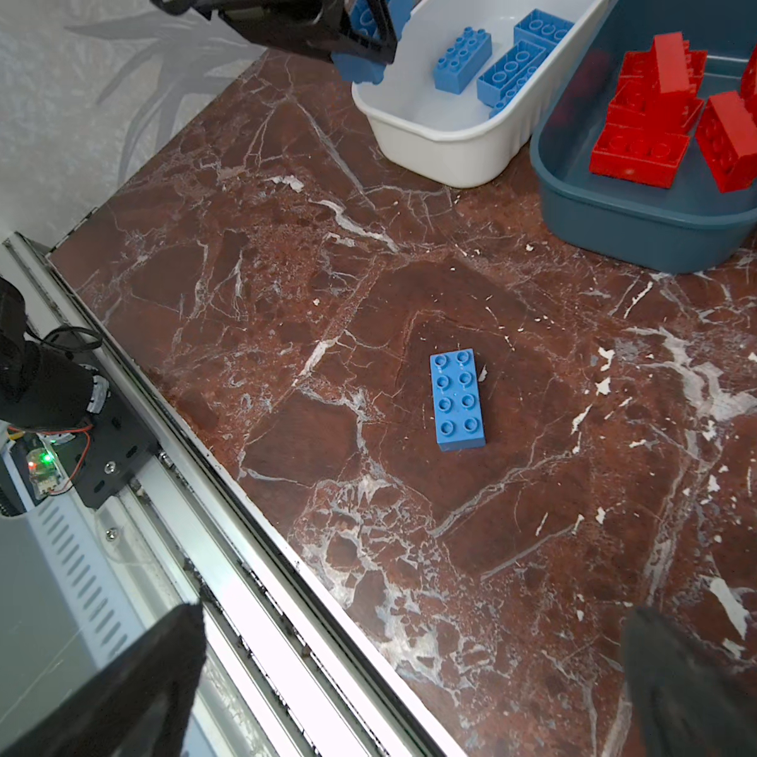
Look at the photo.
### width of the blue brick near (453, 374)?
around 3.2cm

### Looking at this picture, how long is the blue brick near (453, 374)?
around 6.6cm

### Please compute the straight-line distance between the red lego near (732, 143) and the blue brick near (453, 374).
around 25.4cm

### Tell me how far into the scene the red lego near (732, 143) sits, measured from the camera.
around 30.7cm

